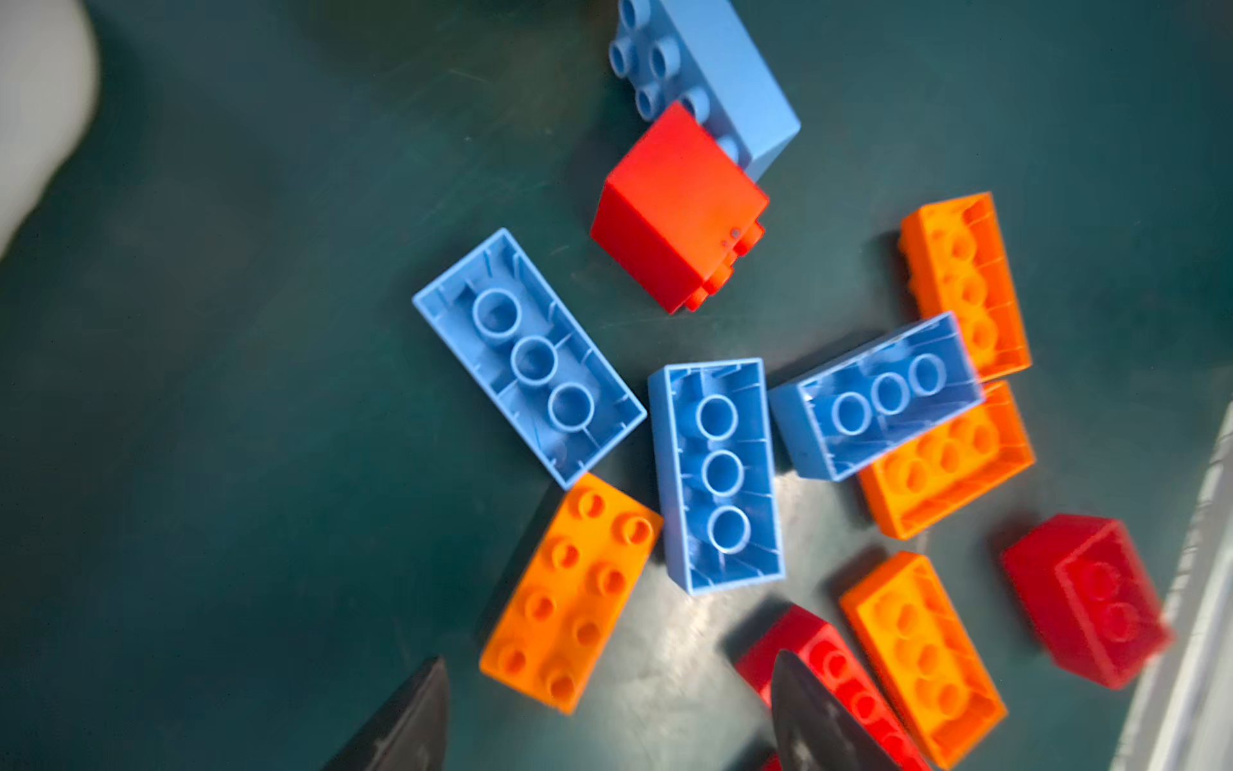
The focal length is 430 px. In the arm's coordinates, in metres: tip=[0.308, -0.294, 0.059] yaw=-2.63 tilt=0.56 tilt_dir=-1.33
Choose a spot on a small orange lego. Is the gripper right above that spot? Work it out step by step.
Small orange lego: pixel (567, 603)
Spot straight below the gripper: (589, 595)
Gap right in the image ≈ -0.007 m
Gap up in the image ≈ -0.002 m
Image right, in the arm's axes = (cos(yaw), sin(yaw)) = (cos(-2.63), sin(-2.63)) = (-0.872, -0.490)
Image up, in the arm's axes = (-sin(yaw), cos(yaw)) = (0.490, -0.872)
Move = gap right × image right + gap up × image up = -0.007 × (-0.872, -0.490) + (-0.002) × (0.490, -0.872) = (0.005, 0.005) m
Goal = tip + move = (0.308, -0.294) + (0.005, 0.005) = (0.313, -0.289) m
Distance to move = √(0.005² + 0.005²) = 0.007 m
Lined up (within 0.02 m)? 0.007 < 0.02, so yes
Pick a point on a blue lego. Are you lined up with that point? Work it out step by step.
Blue lego: pixel (490, 306)
Spot straight below the gripper: (589, 595)
Gap right in the image ≈ -0.030 m
Gap up in the image ≈ 0.079 m
Image right, in the arm's axes = (cos(yaw), sin(yaw)) = (cos(-2.63), sin(-2.63)) = (-0.872, -0.490)
Image up, in the arm's axes = (-sin(yaw), cos(yaw)) = (0.490, -0.872)
Move = gap right × image right + gap up × image up = -0.030 × (-0.872, -0.490) + 0.079 × (0.490, -0.872) = (0.065, -0.054) m
Goal = tip + move = (0.308, -0.294) + (0.065, -0.054) = (0.373, -0.348) m
Distance to move = √(0.065² + (-0.054)²) = 0.085 m
Lined up (within 0.02 m)? 0.085 ≥ 0.02, so no
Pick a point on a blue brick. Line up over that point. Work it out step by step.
Blue brick: pixel (708, 399)
Spot straight below the gripper: (589, 595)
Gap right in the image ≈ 0.035 m
Gap up in the image ≈ 0.056 m
Image right, in the arm's axes = (cos(yaw), sin(yaw)) = (cos(-2.63), sin(-2.63)) = (-0.872, -0.490)
Image up, in the arm's axes = (-sin(yaw), cos(yaw)) = (0.490, -0.872)
Move = gap right × image right + gap up × image up = 0.035 × (-0.872, -0.490) + 0.056 × (0.490, -0.872) = (-0.003, -0.066) m
Goal = tip + move = (0.308, -0.294) + (-0.003, -0.066) = (0.305, -0.360) m
Distance to move = √((-0.003)² + (-0.066)²) = 0.066 m
Lined up before the move (within 0.02 m)? 0.066 ≥ 0.02, so no
